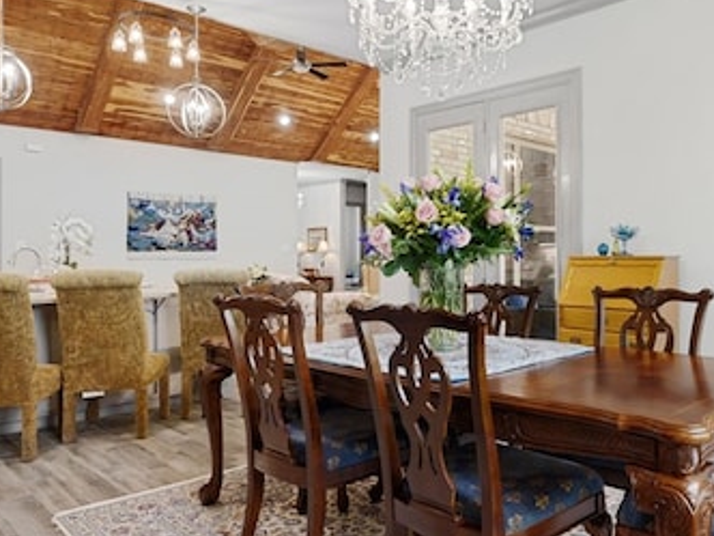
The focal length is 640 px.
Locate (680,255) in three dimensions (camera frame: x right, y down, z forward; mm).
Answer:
(1962, -79, 3651)

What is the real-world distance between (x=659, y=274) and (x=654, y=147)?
901 mm

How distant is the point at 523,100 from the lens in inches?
181

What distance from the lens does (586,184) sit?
13.7 ft

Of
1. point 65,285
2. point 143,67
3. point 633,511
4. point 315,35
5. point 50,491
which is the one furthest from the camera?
point 143,67

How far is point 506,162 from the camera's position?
15.5 feet

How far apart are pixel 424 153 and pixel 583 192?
5.24 feet

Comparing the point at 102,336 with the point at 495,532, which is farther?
the point at 102,336

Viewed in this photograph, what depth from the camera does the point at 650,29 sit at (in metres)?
3.79

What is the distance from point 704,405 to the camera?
4.92ft

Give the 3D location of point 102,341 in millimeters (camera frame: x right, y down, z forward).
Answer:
(-1488, 431, 4106)

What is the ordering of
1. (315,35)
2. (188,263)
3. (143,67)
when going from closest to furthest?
(315,35), (143,67), (188,263)

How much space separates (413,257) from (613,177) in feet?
7.62

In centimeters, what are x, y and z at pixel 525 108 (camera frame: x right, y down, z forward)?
(125, -118, 458)

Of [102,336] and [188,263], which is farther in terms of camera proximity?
[188,263]

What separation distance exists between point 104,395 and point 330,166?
6.64m

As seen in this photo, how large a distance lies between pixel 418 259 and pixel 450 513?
913 mm

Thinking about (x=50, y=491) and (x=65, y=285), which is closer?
(x=50, y=491)

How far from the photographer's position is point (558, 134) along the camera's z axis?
4.36m

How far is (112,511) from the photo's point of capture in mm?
3019

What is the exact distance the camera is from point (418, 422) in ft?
5.86

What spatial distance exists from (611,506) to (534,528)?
49.5 inches

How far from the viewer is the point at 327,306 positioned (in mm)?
6072
